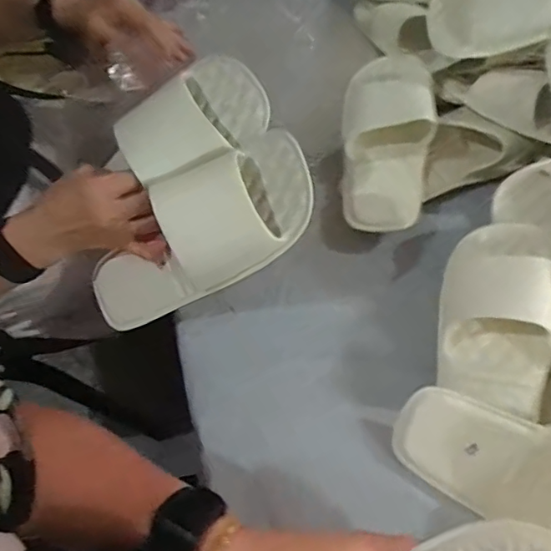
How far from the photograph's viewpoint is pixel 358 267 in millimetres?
573

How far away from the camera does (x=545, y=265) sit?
1.519 ft

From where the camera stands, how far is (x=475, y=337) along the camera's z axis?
0.480 meters

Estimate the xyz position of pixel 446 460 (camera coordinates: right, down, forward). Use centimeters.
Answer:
(14.2, 15.4, 45.0)

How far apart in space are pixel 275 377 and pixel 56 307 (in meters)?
0.404

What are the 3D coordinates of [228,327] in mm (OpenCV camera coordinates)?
(-48, 53, 549)

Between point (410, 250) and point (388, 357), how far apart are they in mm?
133

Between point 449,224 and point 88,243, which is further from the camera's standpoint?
point 449,224

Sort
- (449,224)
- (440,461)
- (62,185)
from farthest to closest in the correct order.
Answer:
(449,224)
(62,185)
(440,461)

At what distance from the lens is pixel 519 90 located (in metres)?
0.589

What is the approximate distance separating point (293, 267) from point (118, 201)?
18.4 centimetres

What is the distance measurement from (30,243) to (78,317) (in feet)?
0.935

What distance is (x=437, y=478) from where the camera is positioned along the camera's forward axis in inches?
17.75

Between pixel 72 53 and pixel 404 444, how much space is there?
2.429 feet

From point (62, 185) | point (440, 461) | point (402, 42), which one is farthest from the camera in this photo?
point (402, 42)

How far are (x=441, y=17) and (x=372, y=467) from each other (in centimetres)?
50.0

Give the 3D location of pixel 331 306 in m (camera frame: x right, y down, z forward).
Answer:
(0.056, 0.032, 0.547)

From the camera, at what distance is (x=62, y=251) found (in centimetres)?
53.1

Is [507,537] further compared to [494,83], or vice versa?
[494,83]

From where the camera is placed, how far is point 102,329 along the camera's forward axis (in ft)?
2.685

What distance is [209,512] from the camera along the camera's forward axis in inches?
13.76

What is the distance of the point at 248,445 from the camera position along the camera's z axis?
1.644 feet
